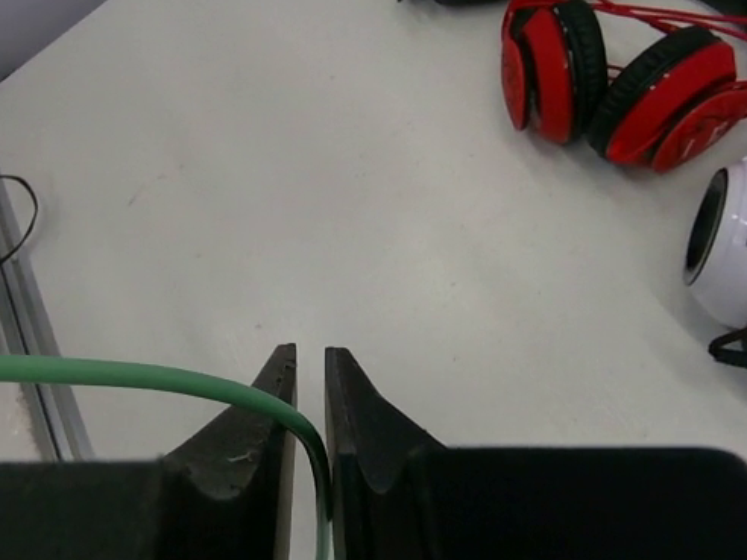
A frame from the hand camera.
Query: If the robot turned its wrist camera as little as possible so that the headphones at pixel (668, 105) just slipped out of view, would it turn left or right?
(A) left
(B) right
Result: (A)
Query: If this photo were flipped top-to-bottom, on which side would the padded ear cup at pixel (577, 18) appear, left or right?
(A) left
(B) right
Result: (B)
